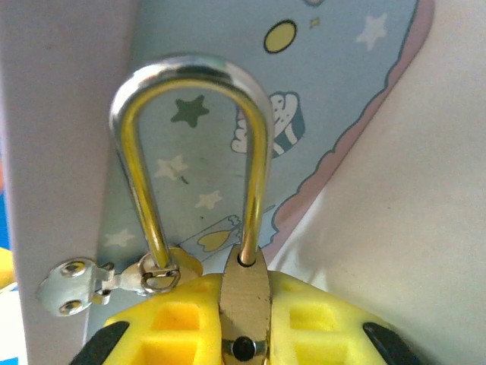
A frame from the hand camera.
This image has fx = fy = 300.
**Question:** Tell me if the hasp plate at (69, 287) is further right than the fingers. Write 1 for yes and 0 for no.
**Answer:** 0

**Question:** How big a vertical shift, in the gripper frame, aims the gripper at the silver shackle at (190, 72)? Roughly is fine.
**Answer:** 7 cm up in the wrist view.

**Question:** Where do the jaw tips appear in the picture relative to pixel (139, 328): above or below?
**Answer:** In the picture, the jaw tips are above pixel (139, 328).

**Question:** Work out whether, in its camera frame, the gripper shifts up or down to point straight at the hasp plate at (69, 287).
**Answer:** I'd say up.

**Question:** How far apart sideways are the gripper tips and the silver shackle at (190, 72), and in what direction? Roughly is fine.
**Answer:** Just about 1 cm left.

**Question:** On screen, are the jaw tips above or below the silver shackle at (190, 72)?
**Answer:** The jaw tips appear below the silver shackle at (190, 72) in the photo.

